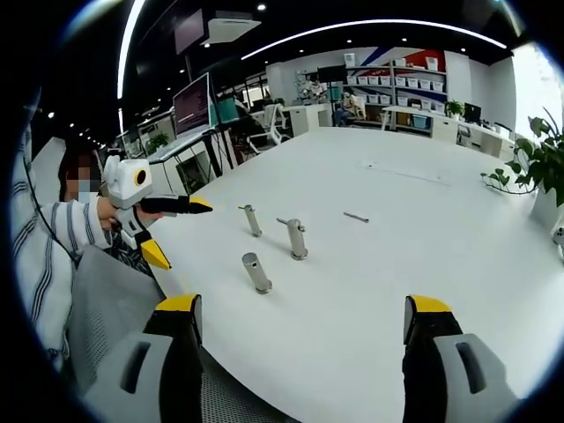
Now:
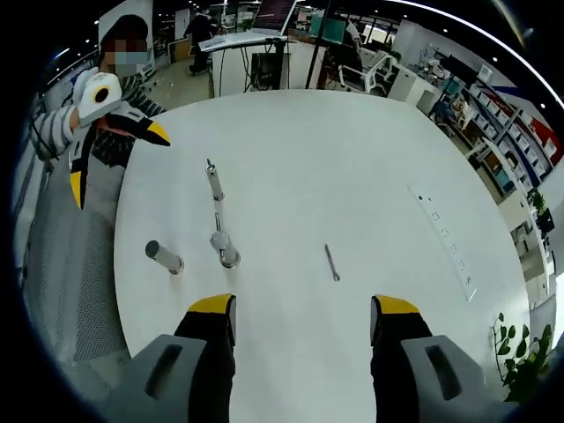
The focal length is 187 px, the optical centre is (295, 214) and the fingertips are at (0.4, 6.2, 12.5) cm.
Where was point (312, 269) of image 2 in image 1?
[348, 227]
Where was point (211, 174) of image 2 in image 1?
[249, 210]
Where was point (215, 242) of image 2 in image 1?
[292, 225]
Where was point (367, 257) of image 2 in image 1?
[372, 204]
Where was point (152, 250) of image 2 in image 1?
[251, 259]
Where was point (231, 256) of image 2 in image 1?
[301, 248]
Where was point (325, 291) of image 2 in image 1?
[368, 232]
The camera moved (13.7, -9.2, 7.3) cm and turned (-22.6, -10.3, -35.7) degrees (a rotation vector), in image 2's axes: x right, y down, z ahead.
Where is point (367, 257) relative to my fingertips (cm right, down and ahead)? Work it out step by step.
Match in image 1: (372, 204)
Lens distortion: small
With the camera's turn undone = (372, 204) rotated by (22.6, 10.3, 35.7) degrees = (432, 193)
Parallax in x = 432 - 367 = 65 px
Pixels from centre = 432 - 295 = 137 px
Depth = (focal length * move right - pixels from centre * move ahead) / parallax = (187 * 13.7 - 137 * 7.3) / 65 = (2561.9 - 1000.1) / 65 = 1561.8 / 65 = 24.0 cm
Right of the camera: about 10.1 cm
Down from the camera: about 5.9 cm
From the fingertips = (right, down, depth) - fingertips = (10.1, 5.9, 24.0) - (0.4, 6.2, 12.5) = (9.7, -0.3, 11.5) cm
If I closed now, would that point be between the fingertips? no
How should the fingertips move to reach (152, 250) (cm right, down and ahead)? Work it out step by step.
Match in image 1: (251, 259)
Lens distortion: too large to triangulate
Depth by eye: about 15.5 cm
Right of the camera: about -15.3 cm
Down from the camera: about 3.8 cm
From the fingertips = (right, down, depth) - fingertips = (-15.3, 3.8, 15.5) - (0.4, 6.2, 12.5) = (-15.7, -2.4, 3.0) cm
If I closed now, would that point be between the fingertips? no
